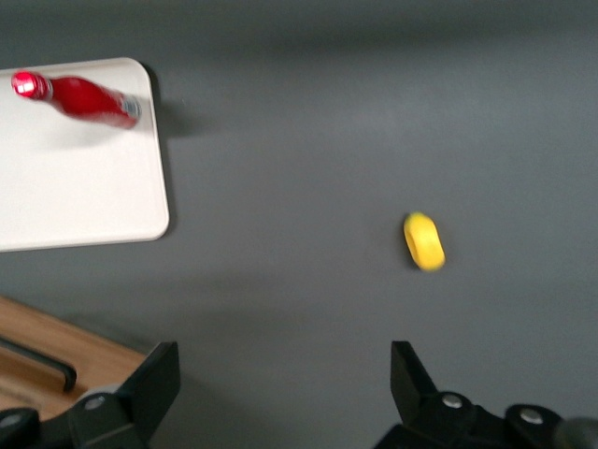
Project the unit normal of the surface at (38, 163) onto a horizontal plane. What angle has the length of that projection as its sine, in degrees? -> 1°
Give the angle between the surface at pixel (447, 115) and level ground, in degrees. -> 0°
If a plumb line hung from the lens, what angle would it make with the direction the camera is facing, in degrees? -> 9°
